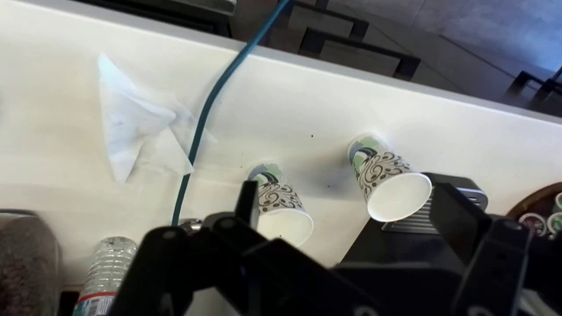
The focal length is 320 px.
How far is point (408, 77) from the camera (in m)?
0.582
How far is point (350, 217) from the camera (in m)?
0.600
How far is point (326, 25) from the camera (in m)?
0.713
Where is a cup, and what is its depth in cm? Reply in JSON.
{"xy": [395, 187], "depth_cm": 41.1}
